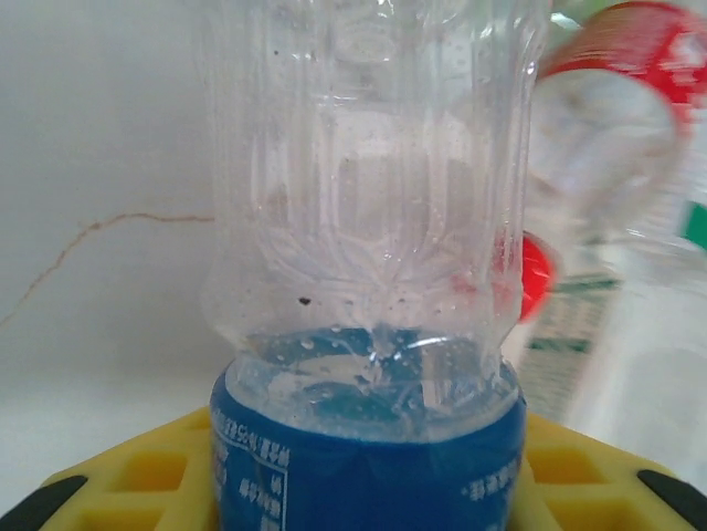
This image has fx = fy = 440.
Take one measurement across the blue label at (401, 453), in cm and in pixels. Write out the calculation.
True size ≈ 4.4 cm
Endpoints: (213, 453), (520, 453)
Size in the image = 520 - 213 = 307 px
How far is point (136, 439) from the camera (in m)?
0.07
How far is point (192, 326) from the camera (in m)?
0.14
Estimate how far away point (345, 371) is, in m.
0.07
